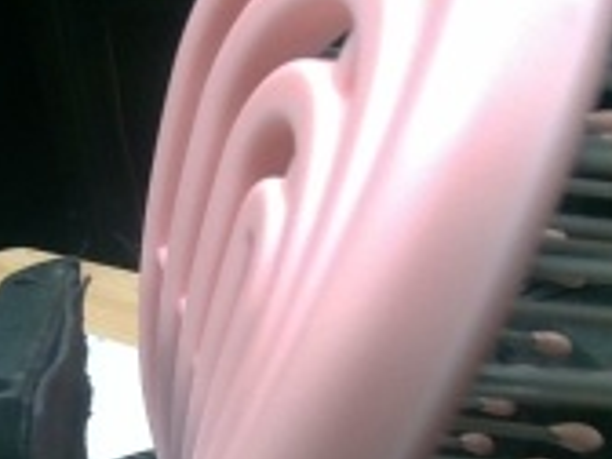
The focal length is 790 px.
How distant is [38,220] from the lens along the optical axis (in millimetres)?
1424

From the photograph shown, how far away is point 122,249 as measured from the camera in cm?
144.7

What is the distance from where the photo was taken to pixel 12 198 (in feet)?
4.494

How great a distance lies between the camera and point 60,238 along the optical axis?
1.471 m

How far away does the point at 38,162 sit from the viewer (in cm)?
140.4

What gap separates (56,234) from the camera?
1.470 metres

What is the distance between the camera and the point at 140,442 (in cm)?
34.3
